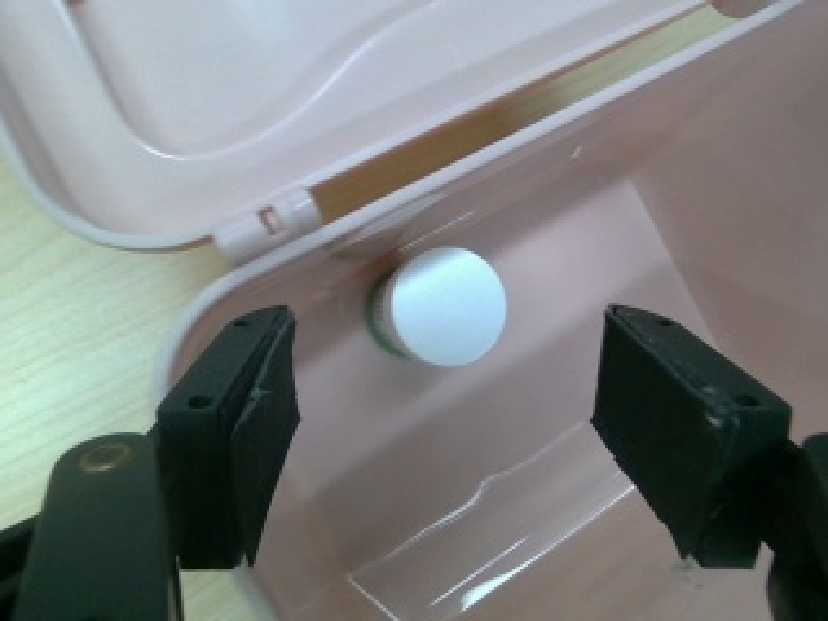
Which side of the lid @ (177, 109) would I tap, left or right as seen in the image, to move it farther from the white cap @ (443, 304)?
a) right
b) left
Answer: a
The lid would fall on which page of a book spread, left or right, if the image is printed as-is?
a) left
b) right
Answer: a
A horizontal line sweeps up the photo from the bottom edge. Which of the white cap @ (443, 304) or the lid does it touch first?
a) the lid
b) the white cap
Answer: b
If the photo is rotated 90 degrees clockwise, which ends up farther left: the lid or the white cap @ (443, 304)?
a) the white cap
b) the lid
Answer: a
